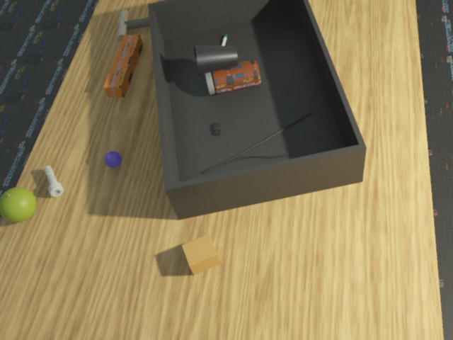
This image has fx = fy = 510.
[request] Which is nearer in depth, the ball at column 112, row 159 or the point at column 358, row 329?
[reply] the point at column 358, row 329
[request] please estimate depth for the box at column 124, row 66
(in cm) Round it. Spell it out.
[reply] one hundred thirty-five centimetres
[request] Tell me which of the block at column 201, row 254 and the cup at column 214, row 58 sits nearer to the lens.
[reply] the block
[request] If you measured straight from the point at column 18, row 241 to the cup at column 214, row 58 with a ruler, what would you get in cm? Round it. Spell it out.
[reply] sixty-one centimetres
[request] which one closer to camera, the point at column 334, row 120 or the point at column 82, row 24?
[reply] the point at column 334, row 120
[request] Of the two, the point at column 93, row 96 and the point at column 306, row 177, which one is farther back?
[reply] the point at column 93, row 96
